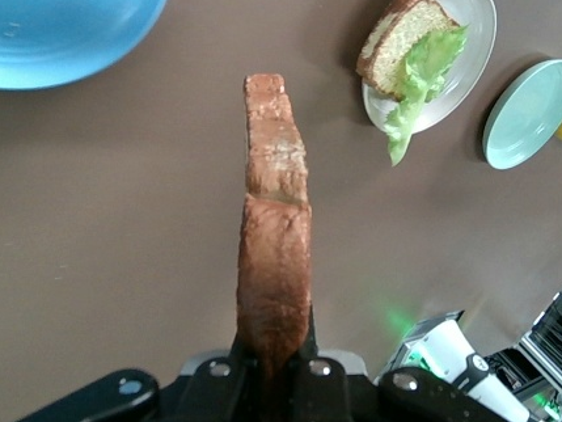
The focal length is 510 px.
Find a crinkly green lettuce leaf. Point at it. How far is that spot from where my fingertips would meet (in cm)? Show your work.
Where the fingertips would meet: at (279, 328), depth ≈ 16.4 cm
Crinkly green lettuce leaf: at (432, 55), depth ≈ 54.9 cm
Ahead = object depth - fingertip depth = 54.9 - 16.4 = 38.5 cm
Right of the fingertips ≈ 14.2 cm
Down from the fingertips ≈ -15.0 cm
Total distance = sqrt(ahead^2 + right^2 + down^2) = sqrt(38.5^2 + 14.2^2 + (-15.0)^2) = 43.7 cm
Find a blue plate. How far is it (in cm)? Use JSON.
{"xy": [535, 104], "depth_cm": 81.7}
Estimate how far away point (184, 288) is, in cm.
61.2
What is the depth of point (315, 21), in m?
0.499
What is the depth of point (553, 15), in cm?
71.8
